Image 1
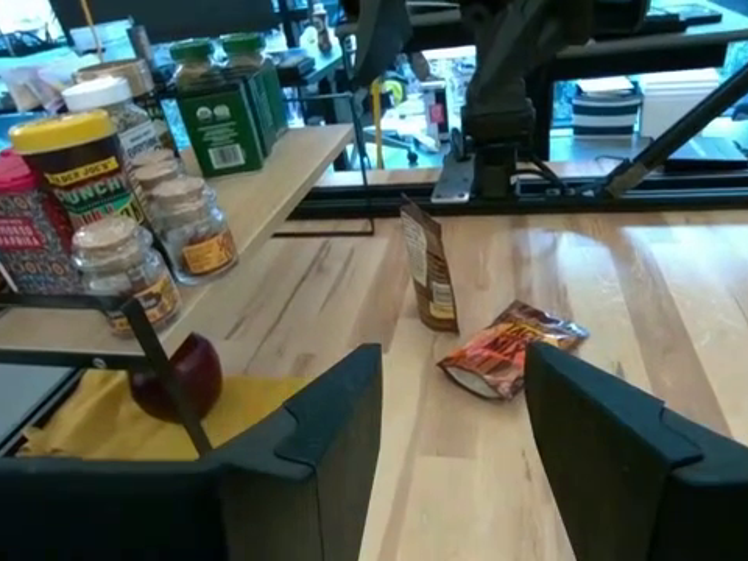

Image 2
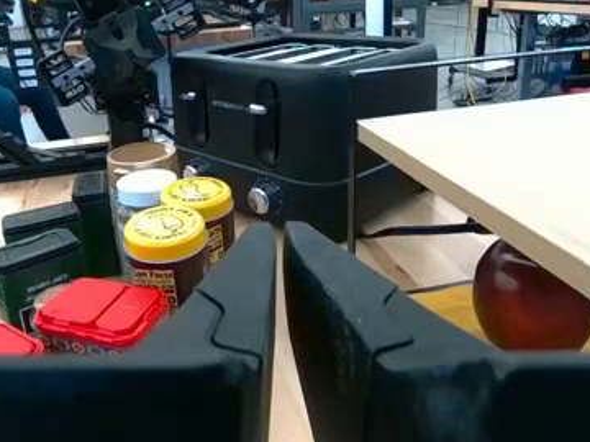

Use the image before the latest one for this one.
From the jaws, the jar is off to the left as seen in the photo.
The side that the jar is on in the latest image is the left.
